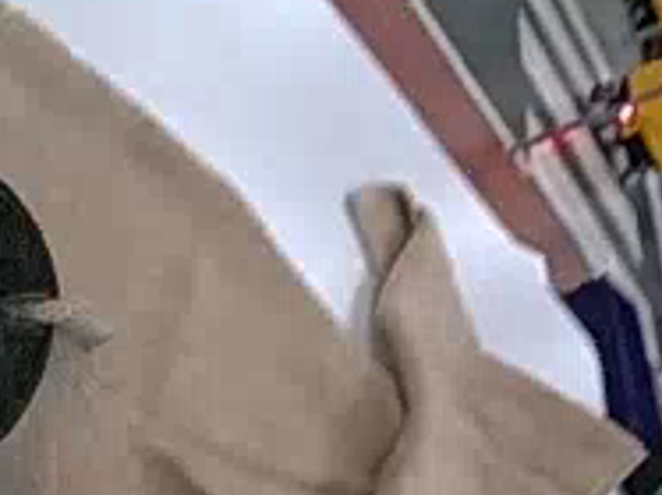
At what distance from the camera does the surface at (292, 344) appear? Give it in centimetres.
The depth is 49.8 centimetres.

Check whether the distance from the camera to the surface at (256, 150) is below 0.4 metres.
No

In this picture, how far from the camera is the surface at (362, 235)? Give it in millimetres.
About 648 millimetres.

